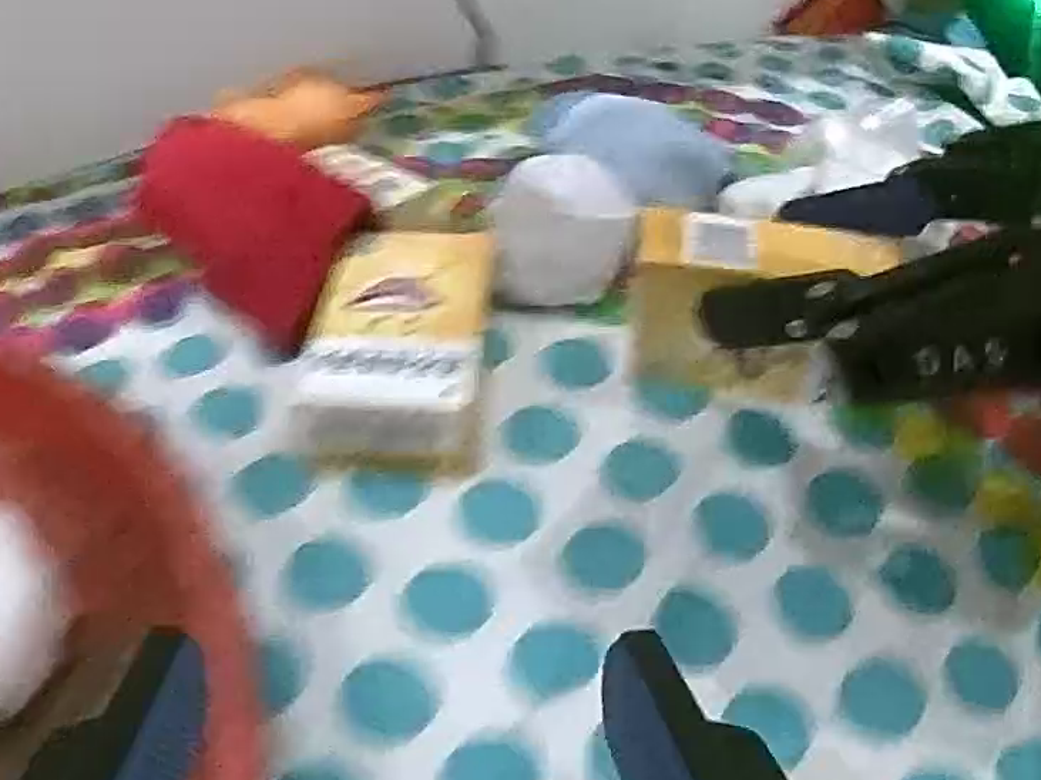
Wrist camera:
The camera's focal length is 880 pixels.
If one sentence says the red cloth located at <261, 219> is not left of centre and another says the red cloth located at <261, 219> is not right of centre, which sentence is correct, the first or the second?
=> the second
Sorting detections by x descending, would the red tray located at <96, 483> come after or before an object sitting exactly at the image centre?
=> after
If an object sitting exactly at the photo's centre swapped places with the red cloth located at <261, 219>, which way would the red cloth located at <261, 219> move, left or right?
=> right
